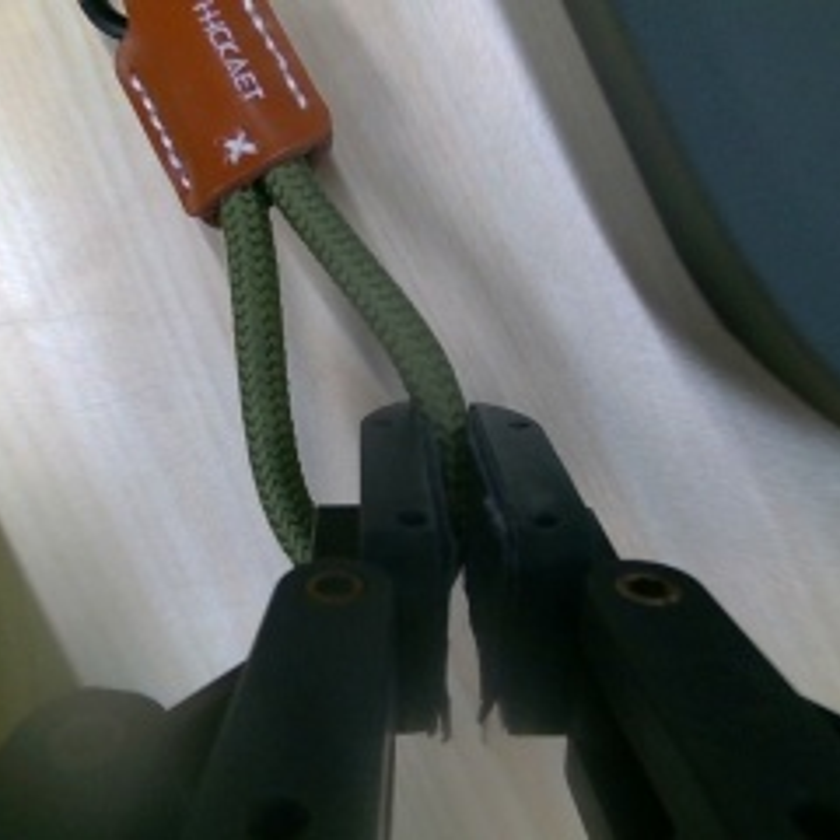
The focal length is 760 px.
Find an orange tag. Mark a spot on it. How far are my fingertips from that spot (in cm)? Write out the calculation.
Where the fingertips would meet: pixel (437, 463), depth ~ 11.2 cm
Orange tag: pixel (225, 99), depth ~ 11.3 cm
Ahead = object depth - fingertip depth = 11.3 - 11.2 = 0.1 cm
Right of the fingertips ~ -3.1 cm
Down from the fingertips ~ -5.4 cm
Distance = sqrt(ahead**2 + right**2 + down**2) = sqrt(0.1**2 + (-3.1)**2 + (-5.4)**2) = 6.2 cm
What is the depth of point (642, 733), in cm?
5.8
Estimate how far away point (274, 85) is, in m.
0.12
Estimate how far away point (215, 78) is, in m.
0.11
